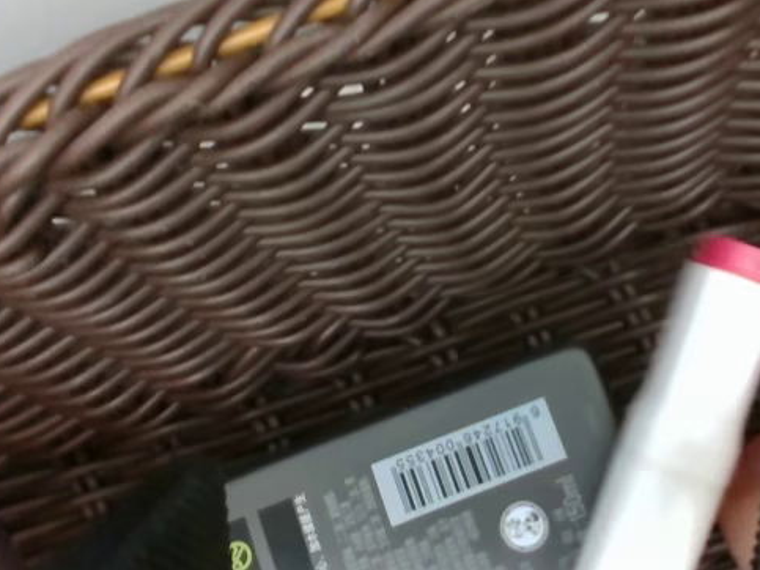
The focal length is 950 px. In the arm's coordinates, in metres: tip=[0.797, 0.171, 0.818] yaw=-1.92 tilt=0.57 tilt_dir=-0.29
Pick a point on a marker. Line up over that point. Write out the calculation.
Marker: pixel (671, 451)
Spot straight below the gripper: (495, 464)
Gap right in the picture ≈ 0.028 m
Gap up in the picture ≈ 0.003 m
Picture right, in the arm's axes = (cos(yaw), sin(yaw)) = (cos(-1.92), sin(-1.92)) = (-0.342, -0.940)
Picture up, in the arm's axes = (-sin(yaw), cos(yaw)) = (0.940, -0.342)
Move = gap right × picture right + gap up × picture up = 0.028 × (-0.342, -0.940) + 0.003 × (0.940, -0.342) = (-0.007, -0.027) m
Goal = tip + move = (0.797, 0.171) + (-0.007, -0.027) = (0.790, 0.144) m
Distance to move = √((-0.007)² + (-0.027)²) = 0.028 m
Already lined up (within 0.02 m)? 0.028 ≥ 0.02, so no
